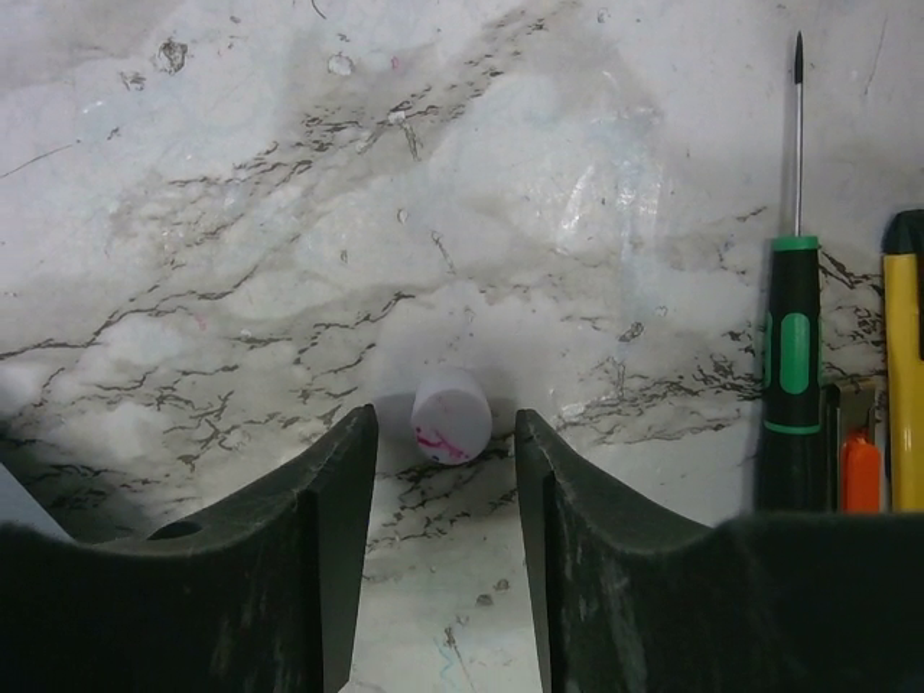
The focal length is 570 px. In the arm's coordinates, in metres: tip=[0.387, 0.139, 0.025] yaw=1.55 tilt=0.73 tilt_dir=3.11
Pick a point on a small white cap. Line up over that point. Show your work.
Small white cap: pixel (452, 412)
Spot straight below the gripper: (444, 424)
Gap right in the image ~ 0.002 m
Gap up in the image ~ 0.006 m
Image right, in the arm's axes = (cos(yaw), sin(yaw)) = (cos(1.55), sin(1.55)) = (0.021, 1.000)
Image up, in the arm's axes = (-sin(yaw), cos(yaw)) = (-1.000, 0.021)
Move = gap right * image right + gap up * image up = 0.002 * (0.021, 1.000) + 0.006 * (-1.000, 0.021) = (-0.006, 0.002) m
Goal = tip + move = (0.387, 0.139) + (-0.006, 0.002) = (0.381, 0.141) m
Distance to move = sqrt((-0.006)**2 + 0.002**2) = 0.006 m
Lined up already (within 0.02 m)? 0.006 < 0.02, so yes
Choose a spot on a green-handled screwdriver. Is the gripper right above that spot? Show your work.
Green-handled screwdriver: pixel (791, 340)
Spot straight below the gripper: (444, 424)
Gap right in the image ~ 0.091 m
Gap up in the image ~ 0.020 m
Image right, in the arm's axes = (cos(yaw), sin(yaw)) = (cos(1.55), sin(1.55)) = (0.021, 1.000)
Image up, in the arm's axes = (-sin(yaw), cos(yaw)) = (-1.000, 0.021)
Move = gap right * image right + gap up * image up = 0.091 * (0.021, 1.000) + 0.020 * (-1.000, 0.021) = (-0.018, 0.091) m
Goal = tip + move = (0.387, 0.139) + (-0.018, 0.091) = (0.369, 0.230) m
Distance to move = sqrt((-0.018)**2 + 0.091**2) = 0.093 m
Lined up (within 0.02 m)? 0.093 >= 0.02, so no
